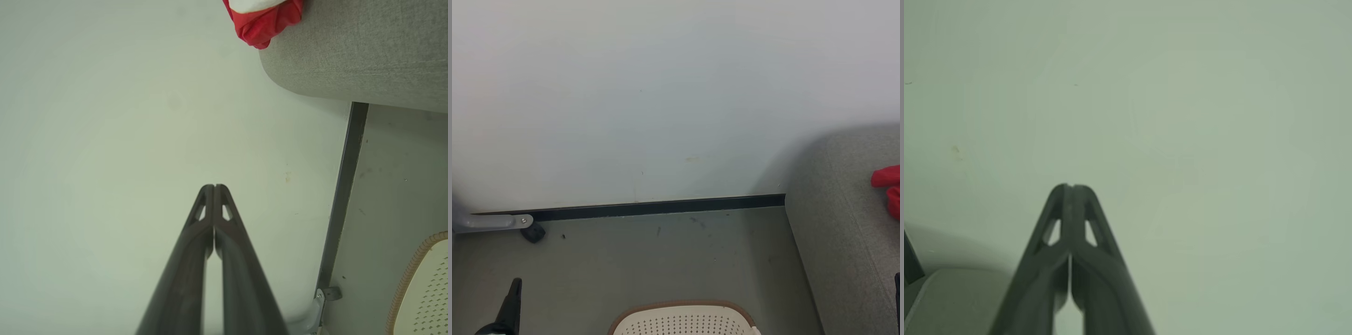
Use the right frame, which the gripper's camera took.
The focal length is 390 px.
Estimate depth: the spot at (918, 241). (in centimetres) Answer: Approximately 76.3 cm.
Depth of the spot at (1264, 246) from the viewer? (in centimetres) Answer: Approximately 75.7 cm.
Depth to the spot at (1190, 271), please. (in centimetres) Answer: Approximately 79.8 cm.
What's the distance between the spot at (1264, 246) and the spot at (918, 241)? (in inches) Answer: Approximately 27.6 in.
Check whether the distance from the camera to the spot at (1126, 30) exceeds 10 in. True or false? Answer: True.
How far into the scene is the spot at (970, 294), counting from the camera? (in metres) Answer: Approximately 0.696 m.
